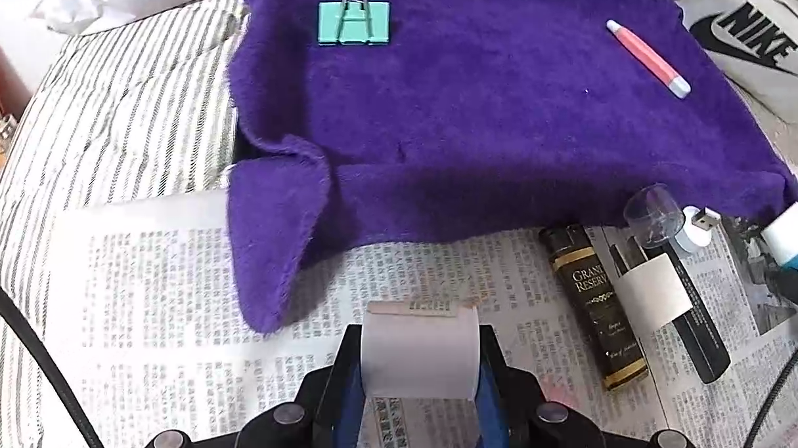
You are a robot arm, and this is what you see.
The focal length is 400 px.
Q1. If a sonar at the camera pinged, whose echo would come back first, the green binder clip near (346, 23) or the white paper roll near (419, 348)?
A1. the white paper roll

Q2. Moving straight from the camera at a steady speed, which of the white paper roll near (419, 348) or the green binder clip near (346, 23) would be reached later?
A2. the green binder clip

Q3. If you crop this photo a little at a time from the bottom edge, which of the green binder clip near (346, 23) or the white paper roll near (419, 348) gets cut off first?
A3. the white paper roll

